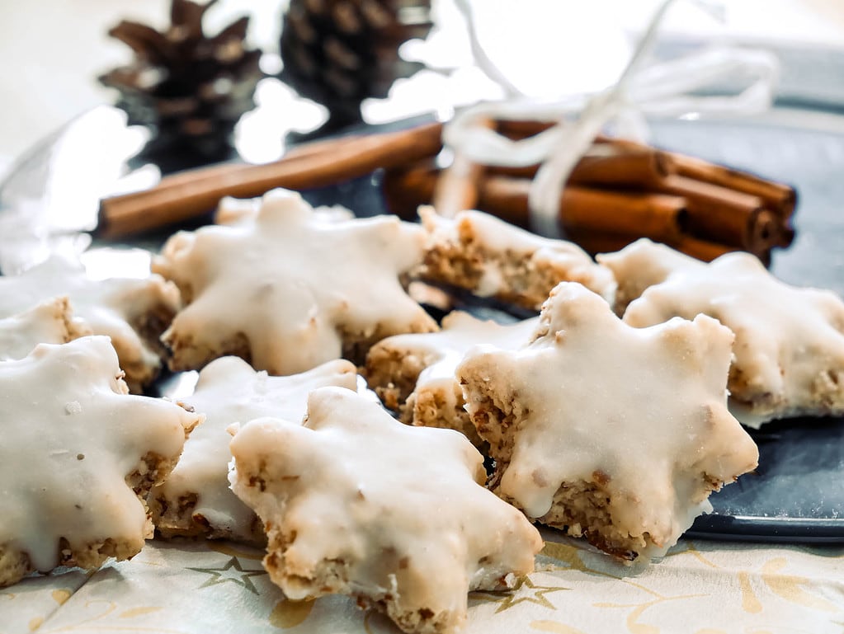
what depth is the star-shaped cookie located at (x=609, y=421) at
[inches]

9.2

Could you estimate how far the cinnamon stick located at (x=264, y=179) is from the camera? [inches]

13.0

How far from the camera would you say pixel (x=352, y=443) is? [inches]

9.0

Give me the direct distance from the star-shaped cookie located at (x=609, y=421) to the cinnamon stick located at (x=264, y=179). [inches]

5.0

Tell me the distance between the camera and pixel (x=289, y=509). [inches]

8.8

